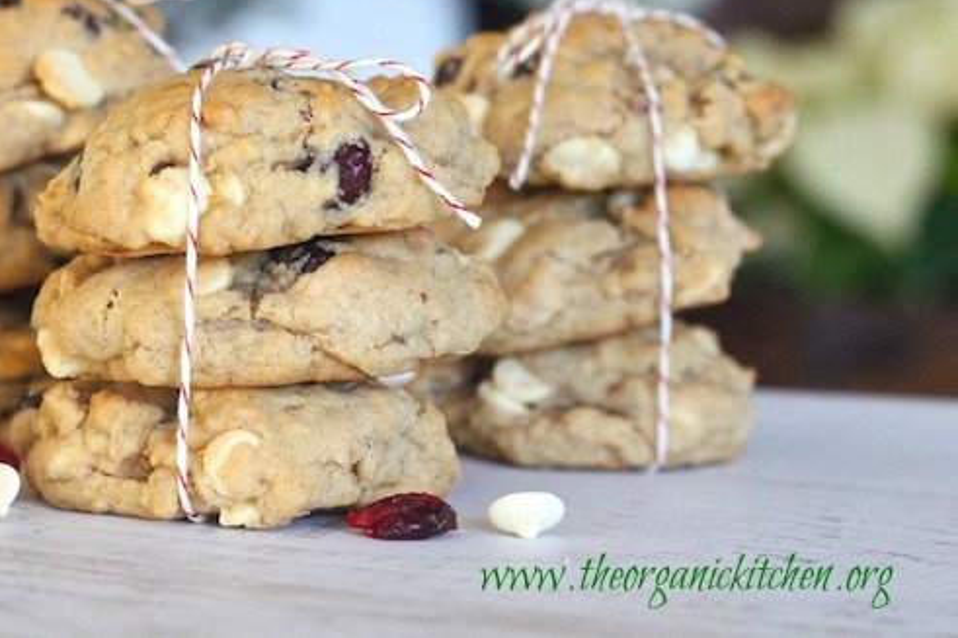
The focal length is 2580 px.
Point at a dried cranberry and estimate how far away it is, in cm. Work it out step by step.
Position in the image: (404, 518)
Opposite edges: (346, 521), (453, 514)
Size in pixels = √((453 − 346)² + (521 − 514)²) = 107 px
Physical size ≈ 1.6 cm
Distance from the camera = focal length × physical size / size in pixels = 2580 × 1.6 / 107 = 38.6 cm
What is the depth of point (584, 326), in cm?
45.0
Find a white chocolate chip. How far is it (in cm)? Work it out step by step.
Position in the image: (582, 162)
Opposite edges: (541, 162), (619, 162)
Size in pixels = 619 − 541 = 78 px
Physical size ≈ 1.4 cm
Distance from the camera = focal length × physical size / size in pixels = 2580 × 1.4 / 78 = 46.3 cm
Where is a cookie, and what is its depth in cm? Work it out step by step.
Position in the image: (268, 315)
Opposite edges: (38, 326), (498, 299)
Size in pixels = √((498 − 38)² + (326 − 299)²) = 461 px
Physical size ≈ 7.1 cm
Distance from the camera = focal length × physical size / size in pixels = 2580 × 7.1 / 461 = 39.7 cm
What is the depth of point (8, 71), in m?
0.442
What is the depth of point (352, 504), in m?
0.399
